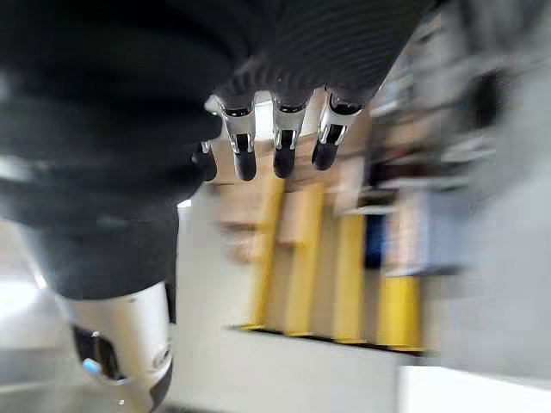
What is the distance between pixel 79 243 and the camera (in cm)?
7.9

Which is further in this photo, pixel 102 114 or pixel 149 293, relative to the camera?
pixel 149 293

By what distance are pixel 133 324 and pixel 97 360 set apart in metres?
0.060

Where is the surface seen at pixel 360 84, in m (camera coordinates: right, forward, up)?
(0.025, 0.071, 0.036)

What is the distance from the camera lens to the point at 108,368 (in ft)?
0.656

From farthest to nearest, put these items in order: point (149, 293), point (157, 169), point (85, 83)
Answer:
point (149, 293) → point (157, 169) → point (85, 83)

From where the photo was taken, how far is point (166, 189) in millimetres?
65

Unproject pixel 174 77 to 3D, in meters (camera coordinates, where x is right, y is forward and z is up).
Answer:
(-0.016, 0.045, 0.024)

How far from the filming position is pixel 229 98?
0.078 meters

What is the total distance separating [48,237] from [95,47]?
0.060 m

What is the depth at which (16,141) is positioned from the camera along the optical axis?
47mm

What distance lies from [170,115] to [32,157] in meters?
0.028

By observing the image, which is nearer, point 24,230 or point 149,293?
point 24,230

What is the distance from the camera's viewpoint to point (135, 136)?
5.0 centimetres

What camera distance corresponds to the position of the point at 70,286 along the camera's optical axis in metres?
0.131

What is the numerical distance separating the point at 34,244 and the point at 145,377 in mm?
189

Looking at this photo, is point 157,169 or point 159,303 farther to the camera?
point 159,303

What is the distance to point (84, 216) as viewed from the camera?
6.7 cm

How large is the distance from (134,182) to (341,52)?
5.5 cm

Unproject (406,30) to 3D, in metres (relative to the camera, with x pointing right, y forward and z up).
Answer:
(0.029, 0.055, 0.040)

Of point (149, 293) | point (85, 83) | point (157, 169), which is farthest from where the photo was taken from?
point (149, 293)

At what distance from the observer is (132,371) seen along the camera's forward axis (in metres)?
0.205

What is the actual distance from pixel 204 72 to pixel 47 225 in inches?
2.28
